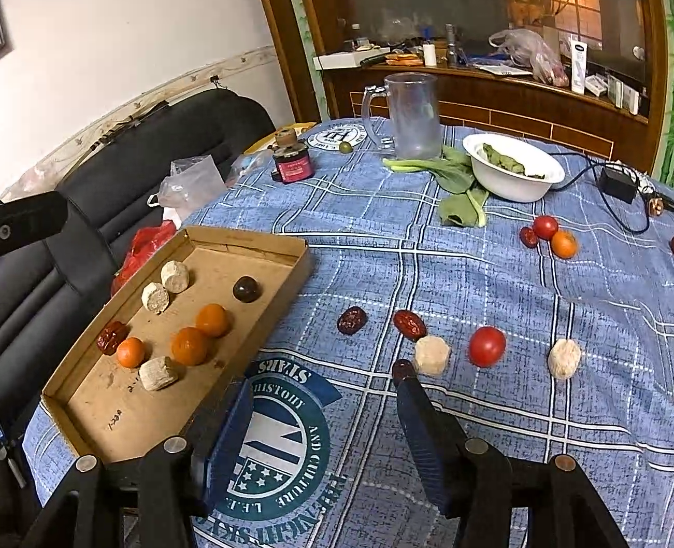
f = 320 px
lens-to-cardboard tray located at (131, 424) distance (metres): 0.227
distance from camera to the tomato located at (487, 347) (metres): 0.217
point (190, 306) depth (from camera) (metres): 0.329
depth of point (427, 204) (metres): 0.397
